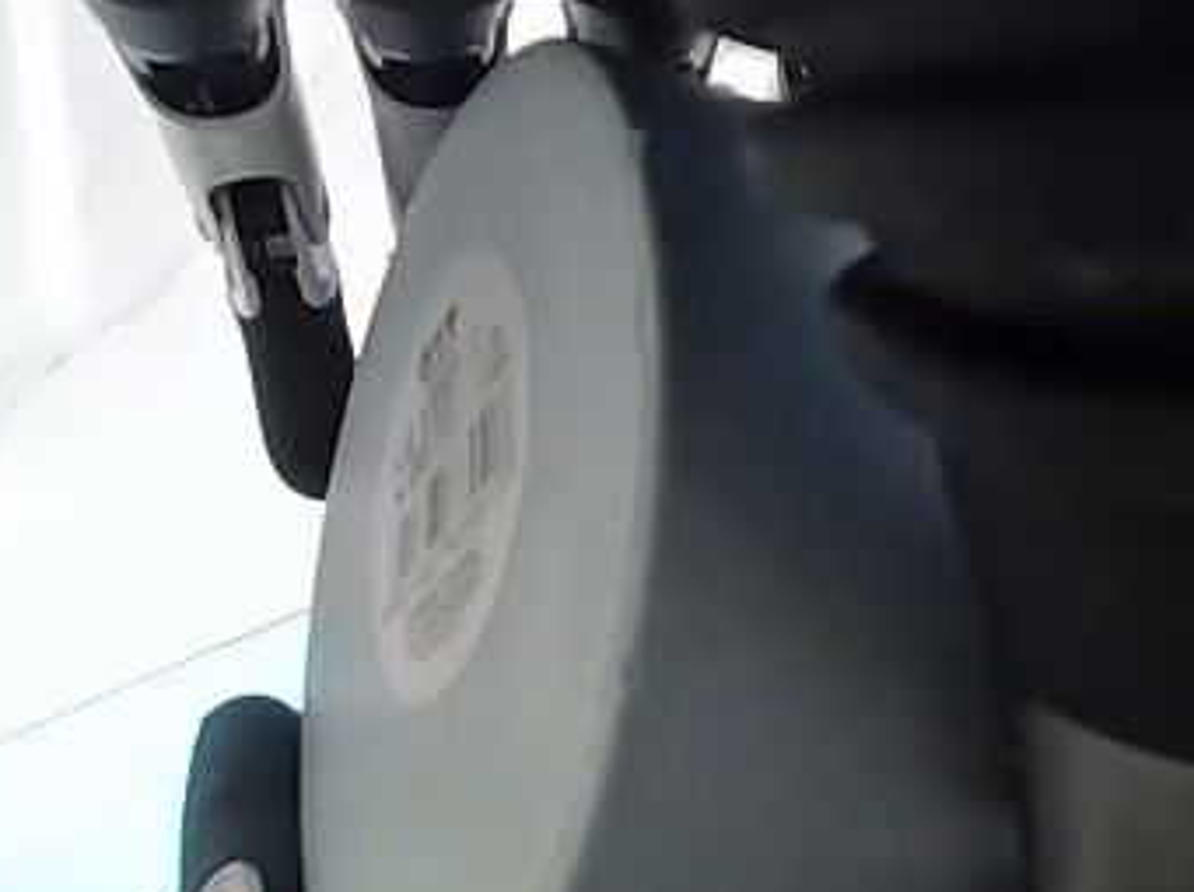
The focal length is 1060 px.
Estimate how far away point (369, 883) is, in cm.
10.2
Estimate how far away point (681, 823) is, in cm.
7.0
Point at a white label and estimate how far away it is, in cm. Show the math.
Pixel: (467, 390)
Edge pixels: (439, 696), (469, 252)
Size in the image = sqrt((469 - 439)**2 + (696 - 252)**2) = 445 px
Real size ~ 4.2 cm
Distance = focal length * real size / size in the image = 1060 * 4.2 / 445 = 10.0 cm
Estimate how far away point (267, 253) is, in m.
0.145
